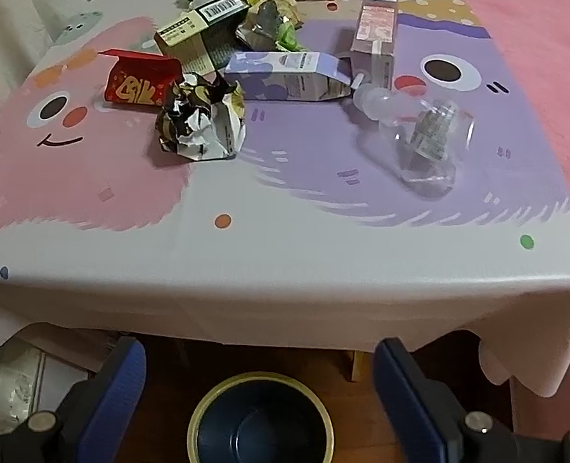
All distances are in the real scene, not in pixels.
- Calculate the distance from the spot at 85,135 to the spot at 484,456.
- about 16.6 in
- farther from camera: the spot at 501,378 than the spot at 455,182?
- yes
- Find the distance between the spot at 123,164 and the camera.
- about 13.1 in
